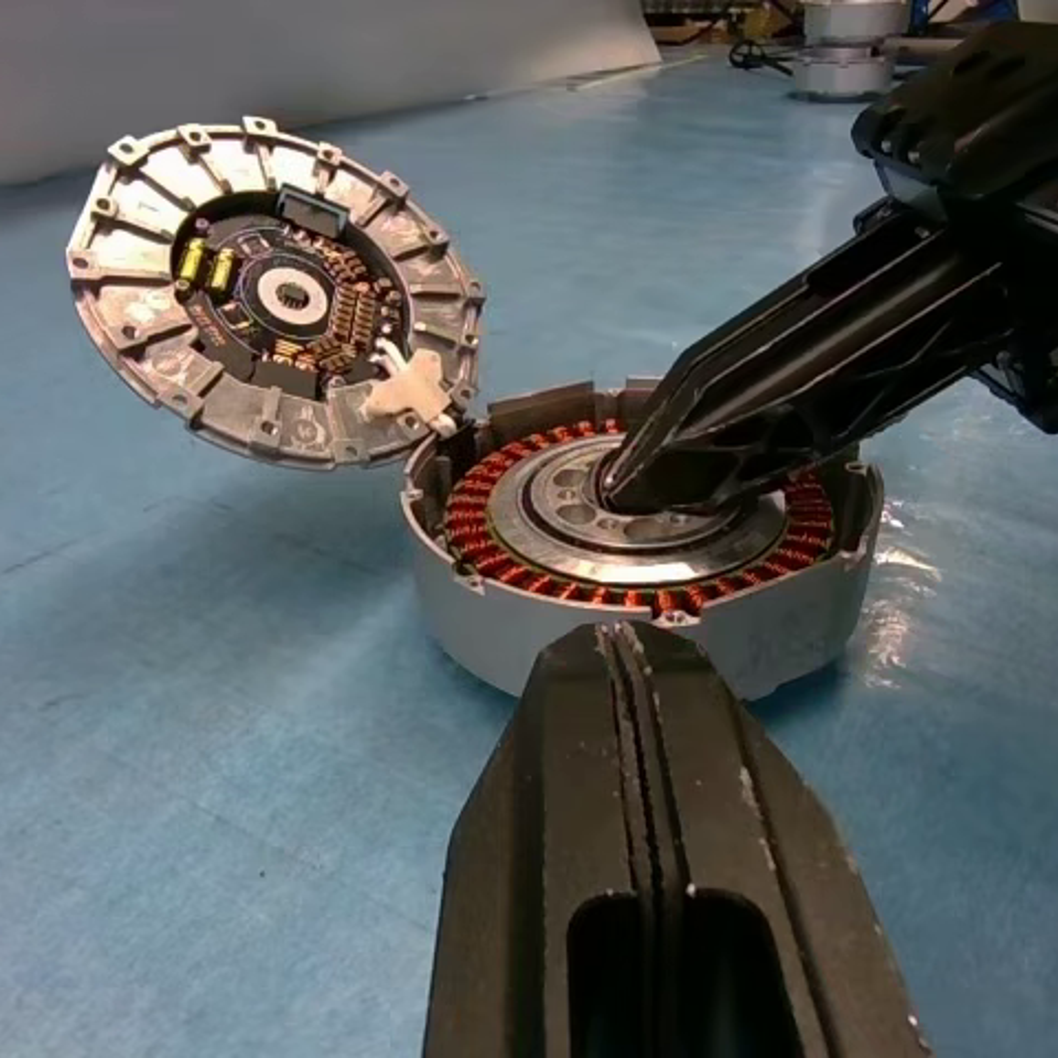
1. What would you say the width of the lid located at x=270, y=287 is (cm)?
It's about 8.8 cm across.
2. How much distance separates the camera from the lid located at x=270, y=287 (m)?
Depth: 0.194 m.
